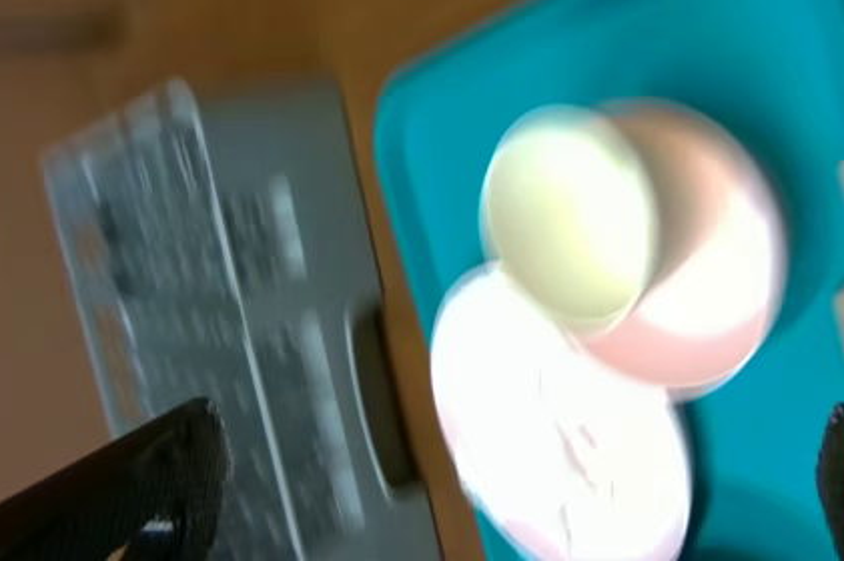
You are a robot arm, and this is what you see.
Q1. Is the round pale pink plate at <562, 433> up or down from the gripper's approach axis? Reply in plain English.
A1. It's down.

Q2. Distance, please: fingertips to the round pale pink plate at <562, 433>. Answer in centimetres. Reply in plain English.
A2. 29.6 centimetres away.

